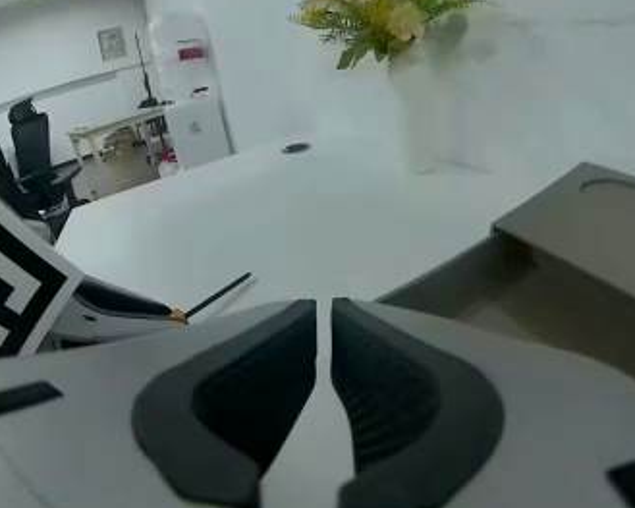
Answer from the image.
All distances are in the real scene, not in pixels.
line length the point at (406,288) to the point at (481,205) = 19.6cm
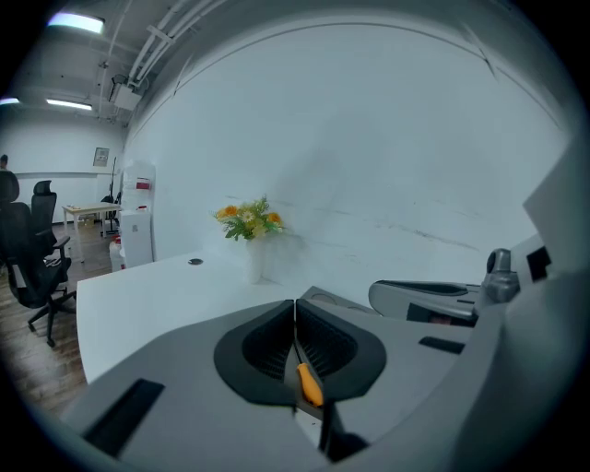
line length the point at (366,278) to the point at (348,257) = 9.4cm
